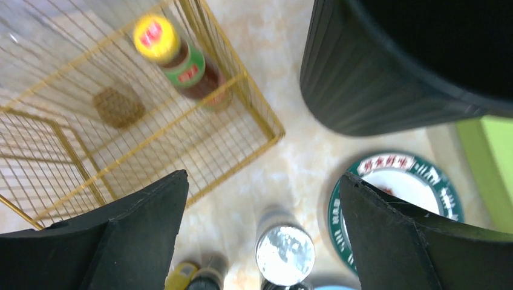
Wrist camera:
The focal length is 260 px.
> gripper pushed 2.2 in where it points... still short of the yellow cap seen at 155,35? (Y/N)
Y
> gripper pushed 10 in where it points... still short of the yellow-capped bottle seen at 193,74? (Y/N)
N
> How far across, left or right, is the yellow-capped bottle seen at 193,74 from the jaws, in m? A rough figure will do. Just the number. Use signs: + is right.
-0.06
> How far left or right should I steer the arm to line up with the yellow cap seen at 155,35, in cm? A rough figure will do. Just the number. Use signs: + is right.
-8
